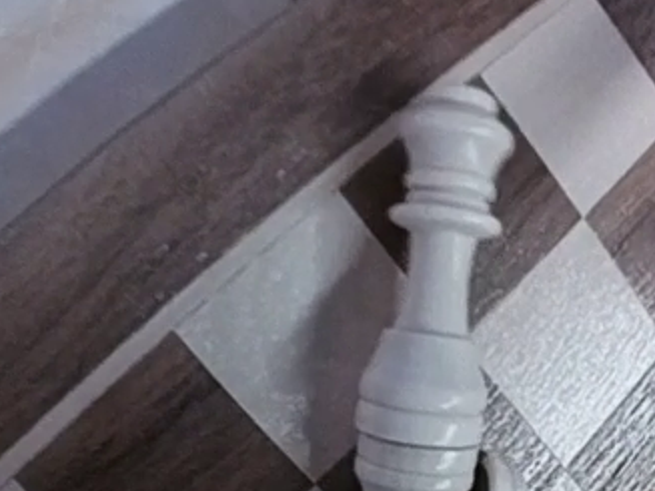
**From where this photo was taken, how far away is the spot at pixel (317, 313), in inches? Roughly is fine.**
4 inches

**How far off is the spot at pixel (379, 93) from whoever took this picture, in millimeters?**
105 millimeters

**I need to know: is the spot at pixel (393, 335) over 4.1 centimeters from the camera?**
yes

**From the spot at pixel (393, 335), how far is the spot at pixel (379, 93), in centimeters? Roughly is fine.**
4 centimeters

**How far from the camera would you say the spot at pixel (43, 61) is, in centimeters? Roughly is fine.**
12 centimeters

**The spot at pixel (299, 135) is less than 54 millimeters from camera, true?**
no

